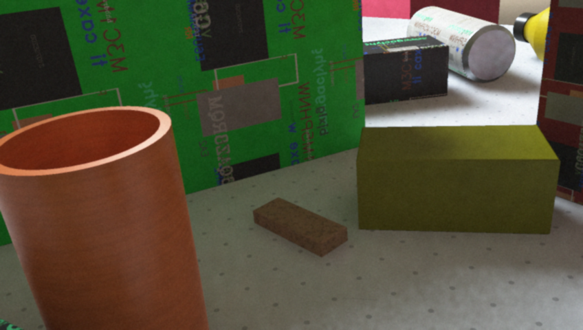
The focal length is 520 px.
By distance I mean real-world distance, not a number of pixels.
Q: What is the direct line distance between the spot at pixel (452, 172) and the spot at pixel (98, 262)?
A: 16.9 cm
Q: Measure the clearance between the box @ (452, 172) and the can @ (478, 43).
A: 20.0 cm
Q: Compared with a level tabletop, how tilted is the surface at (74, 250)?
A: 90 deg
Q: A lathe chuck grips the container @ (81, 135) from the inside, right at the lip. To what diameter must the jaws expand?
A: 4.9 cm
